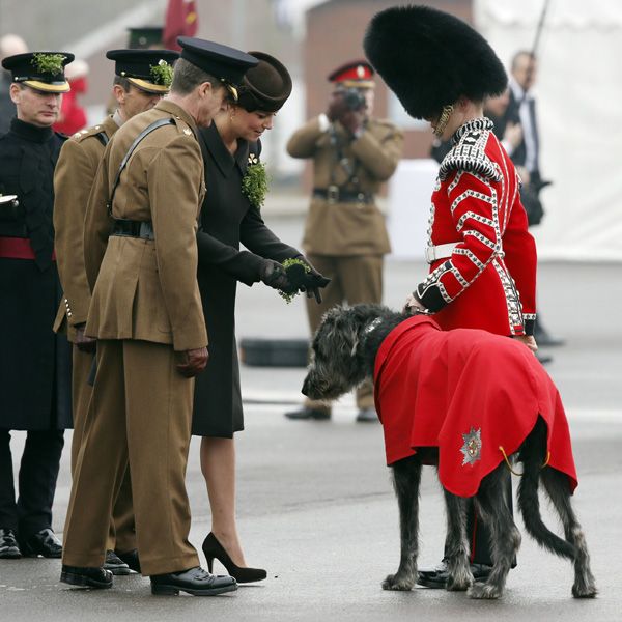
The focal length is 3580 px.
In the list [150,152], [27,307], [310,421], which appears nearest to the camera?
[150,152]

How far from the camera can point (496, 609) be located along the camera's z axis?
1369cm

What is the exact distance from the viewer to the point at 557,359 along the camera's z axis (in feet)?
103

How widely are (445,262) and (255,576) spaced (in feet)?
5.17

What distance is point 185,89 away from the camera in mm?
14078

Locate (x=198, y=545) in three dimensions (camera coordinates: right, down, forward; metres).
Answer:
(-0.52, 1.09, 16.55)

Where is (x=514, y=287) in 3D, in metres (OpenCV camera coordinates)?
(0.83, -0.10, 14.59)

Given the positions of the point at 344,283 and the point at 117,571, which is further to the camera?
the point at 344,283

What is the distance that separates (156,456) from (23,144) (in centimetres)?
283

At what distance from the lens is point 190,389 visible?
14.0m

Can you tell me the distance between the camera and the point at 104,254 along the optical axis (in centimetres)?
1451

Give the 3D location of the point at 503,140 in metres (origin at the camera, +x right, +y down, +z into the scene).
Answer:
(1.67, -1.48, 31.12)

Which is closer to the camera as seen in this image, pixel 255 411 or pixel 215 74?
pixel 215 74

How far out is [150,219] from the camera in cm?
1380

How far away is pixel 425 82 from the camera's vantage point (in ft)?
48.0

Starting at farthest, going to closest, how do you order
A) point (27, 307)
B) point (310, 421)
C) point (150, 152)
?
1. point (310, 421)
2. point (27, 307)
3. point (150, 152)

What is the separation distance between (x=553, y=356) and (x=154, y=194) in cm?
1865

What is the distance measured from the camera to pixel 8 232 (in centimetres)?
1612

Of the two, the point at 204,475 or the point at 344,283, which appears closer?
the point at 204,475

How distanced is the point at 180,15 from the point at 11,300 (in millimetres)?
11302

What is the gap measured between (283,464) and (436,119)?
6.90 meters

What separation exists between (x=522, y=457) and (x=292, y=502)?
5.14 m

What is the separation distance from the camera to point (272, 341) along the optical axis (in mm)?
30078
